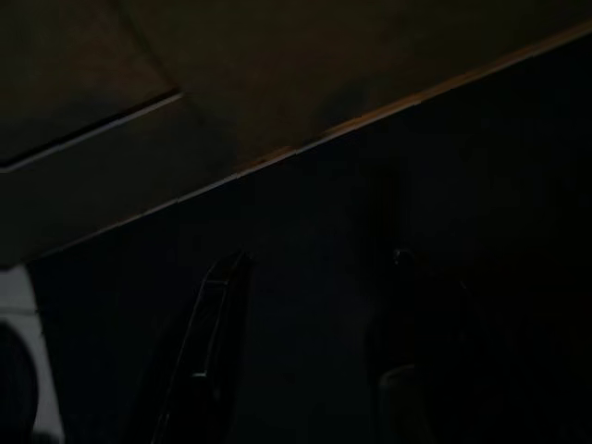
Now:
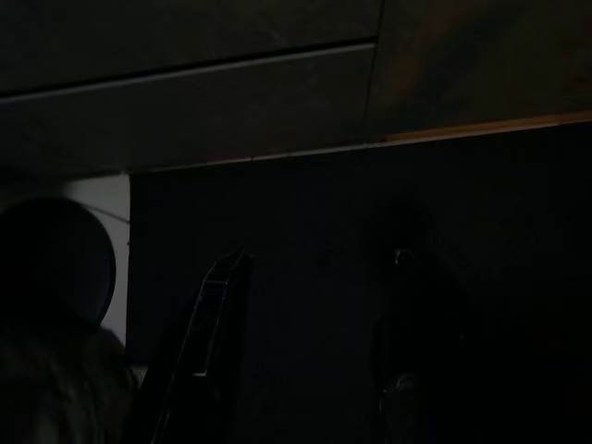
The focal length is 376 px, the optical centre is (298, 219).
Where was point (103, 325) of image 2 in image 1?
[36, 429]
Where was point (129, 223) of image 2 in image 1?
[38, 312]
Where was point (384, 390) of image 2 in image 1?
on the gripper
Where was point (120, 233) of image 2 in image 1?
[30, 328]
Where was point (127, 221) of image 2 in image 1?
[34, 312]
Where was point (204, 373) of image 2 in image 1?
on the gripper
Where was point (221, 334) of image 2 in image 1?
on the gripper
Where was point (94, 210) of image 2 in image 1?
out of view
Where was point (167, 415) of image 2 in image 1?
on the gripper
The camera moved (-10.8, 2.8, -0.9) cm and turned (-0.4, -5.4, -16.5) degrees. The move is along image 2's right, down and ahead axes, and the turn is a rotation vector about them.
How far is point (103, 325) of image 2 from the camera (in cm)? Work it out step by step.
In image 1: (36, 429)
Lens distortion: small
Without the rotation = (36, 429) rotated by (0.4, 5.4, 16.5) degrees = (42, 340)
Parallax in x = 42 - 103 = -61 px
Pixels from centre = 42 - 298 = -256 px
Depth = (focal length * move right - pixels from centre * move ahead) / parallax = (376 * (-10.8) - (-256) * (-0.9)) / (-61) = (-4060.8 - 230.4) / (-61) = -4291.2 / (-61) = 70.3 cm
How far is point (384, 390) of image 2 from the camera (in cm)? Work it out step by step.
In image 1: it moves with the camera, so can't triangulate
Depth ≈ 9.4 cm
